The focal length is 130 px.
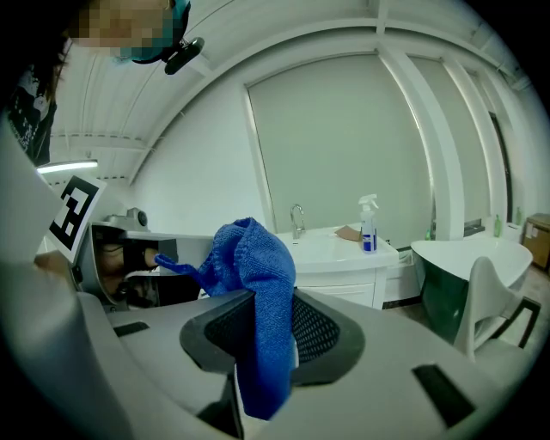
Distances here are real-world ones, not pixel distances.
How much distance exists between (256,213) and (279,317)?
1104 mm

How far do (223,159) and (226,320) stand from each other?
143.5cm

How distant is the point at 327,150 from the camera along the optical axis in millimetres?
1014

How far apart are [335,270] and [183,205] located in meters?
1.915

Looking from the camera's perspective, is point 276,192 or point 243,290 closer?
point 243,290

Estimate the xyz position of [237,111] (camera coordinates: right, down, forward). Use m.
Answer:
(-0.390, -1.159, 1.059)

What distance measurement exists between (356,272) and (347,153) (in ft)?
3.252

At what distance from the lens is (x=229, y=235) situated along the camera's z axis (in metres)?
0.103

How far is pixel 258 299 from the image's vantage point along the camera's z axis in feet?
0.293

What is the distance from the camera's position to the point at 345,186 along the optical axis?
102.1 centimetres

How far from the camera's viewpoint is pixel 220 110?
112.8cm

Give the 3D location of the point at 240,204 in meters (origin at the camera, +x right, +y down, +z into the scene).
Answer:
(-0.338, -0.180, 1.210)

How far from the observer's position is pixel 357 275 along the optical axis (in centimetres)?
48.2

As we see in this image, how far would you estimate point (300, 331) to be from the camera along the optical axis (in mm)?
79

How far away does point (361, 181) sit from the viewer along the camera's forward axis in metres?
0.969

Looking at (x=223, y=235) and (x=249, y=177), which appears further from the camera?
(x=249, y=177)

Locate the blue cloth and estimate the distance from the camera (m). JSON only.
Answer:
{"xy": [253, 259], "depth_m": 0.096}

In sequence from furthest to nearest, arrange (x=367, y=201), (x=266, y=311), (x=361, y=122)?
1. (x=361, y=122)
2. (x=367, y=201)
3. (x=266, y=311)
